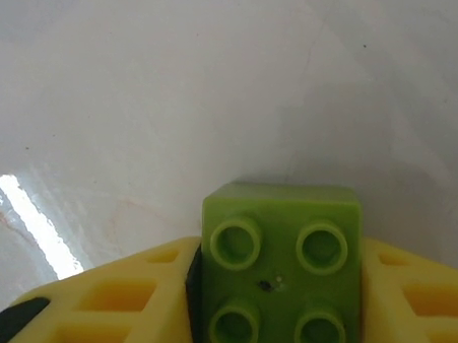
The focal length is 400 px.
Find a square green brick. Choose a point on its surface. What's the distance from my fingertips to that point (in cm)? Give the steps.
Where the fingertips would meet: at (278, 256), depth ≈ 9.4 cm
Square green brick: at (281, 248), depth ≈ 7.8 cm
Ahead = object depth - fingertip depth = 7.8 - 9.4 = -1.6 cm
Right of the fingertips ≈ 0.0 cm
Down from the fingertips ≈ -0.7 cm
Straight-line distance = √(ahead² + right² + down²) = √((-1.6)² + 0.0² + (-0.7)²) = 1.7 cm
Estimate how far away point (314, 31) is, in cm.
9.7
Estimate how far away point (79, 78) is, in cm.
10.5
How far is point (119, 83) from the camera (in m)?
0.10
